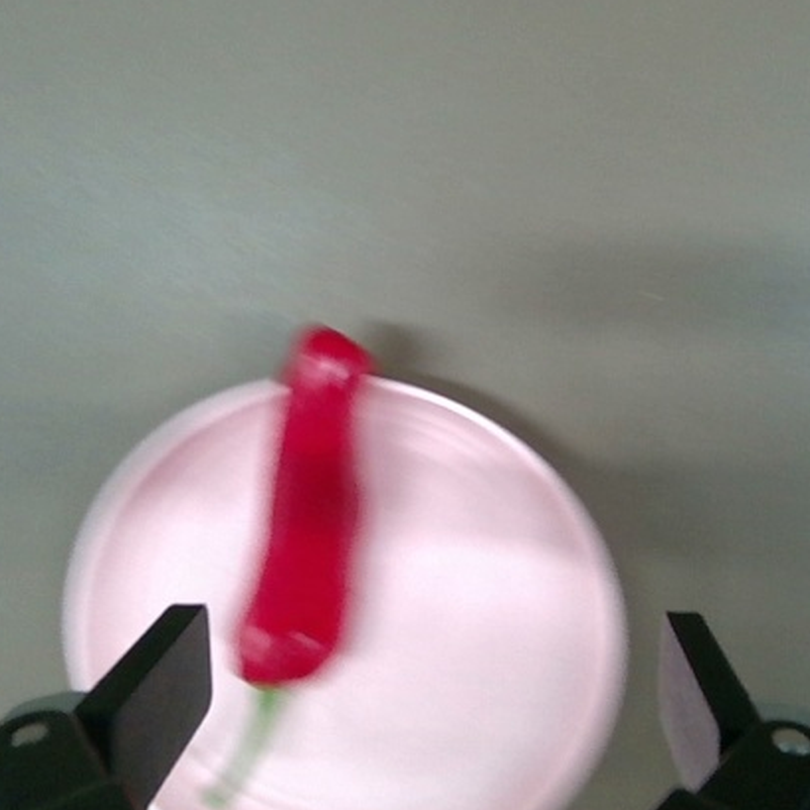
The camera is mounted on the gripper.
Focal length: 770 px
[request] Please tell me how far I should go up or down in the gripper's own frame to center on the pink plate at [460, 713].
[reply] 8.5 centimetres down
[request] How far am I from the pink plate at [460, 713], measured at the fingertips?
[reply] 15.3 centimetres
